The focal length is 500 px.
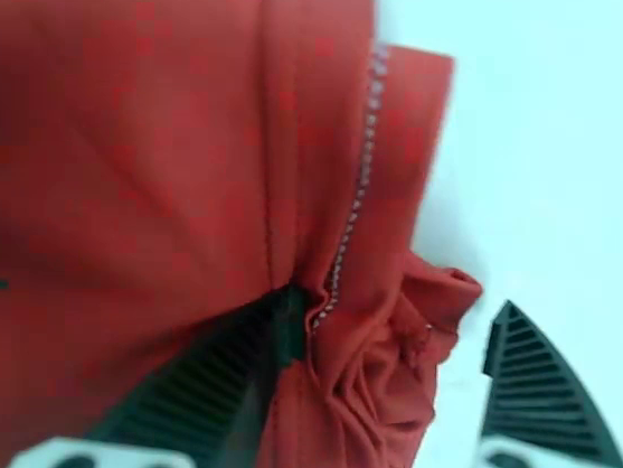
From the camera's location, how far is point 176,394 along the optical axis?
0.301 ft

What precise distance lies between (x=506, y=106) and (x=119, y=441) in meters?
0.099

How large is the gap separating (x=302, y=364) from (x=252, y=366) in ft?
0.087

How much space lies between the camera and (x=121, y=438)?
0.269ft

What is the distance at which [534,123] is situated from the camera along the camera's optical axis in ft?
0.364

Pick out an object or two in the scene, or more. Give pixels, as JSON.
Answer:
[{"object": "bunched red hem", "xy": [404, 335]}]

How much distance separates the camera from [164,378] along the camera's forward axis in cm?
9.5

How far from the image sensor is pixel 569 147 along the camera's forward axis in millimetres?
113

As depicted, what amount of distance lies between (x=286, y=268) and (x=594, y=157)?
2.98 inches

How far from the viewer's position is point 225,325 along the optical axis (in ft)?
0.365

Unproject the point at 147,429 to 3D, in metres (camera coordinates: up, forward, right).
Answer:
(-0.032, 0.084, -0.027)

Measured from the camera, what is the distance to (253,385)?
101mm

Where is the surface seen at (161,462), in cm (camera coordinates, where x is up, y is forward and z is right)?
(-3.3, 7.3, -2.1)

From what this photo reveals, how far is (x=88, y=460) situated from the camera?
0.246ft
